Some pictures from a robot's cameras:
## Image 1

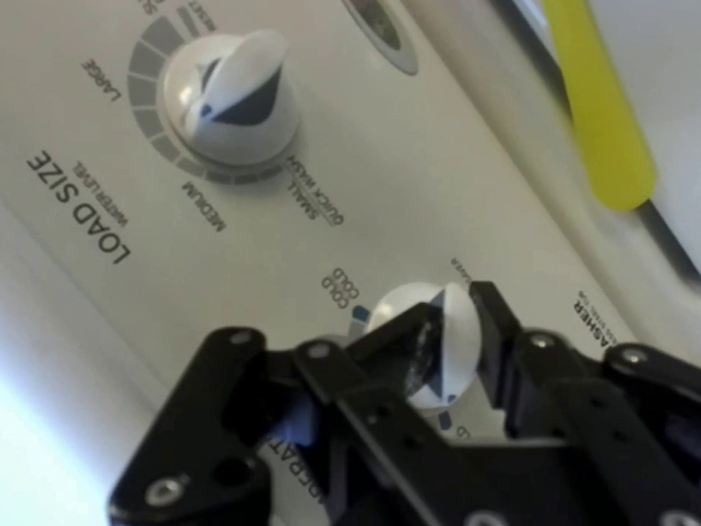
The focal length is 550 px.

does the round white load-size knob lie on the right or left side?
left

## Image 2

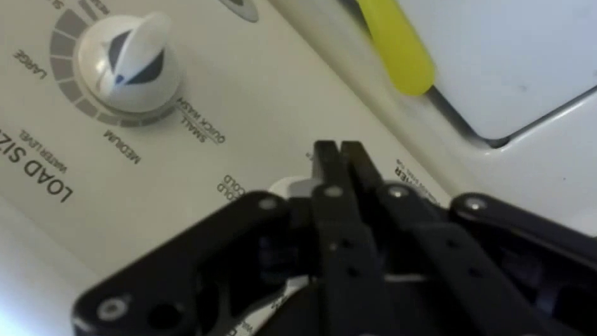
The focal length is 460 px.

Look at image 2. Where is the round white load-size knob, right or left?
left

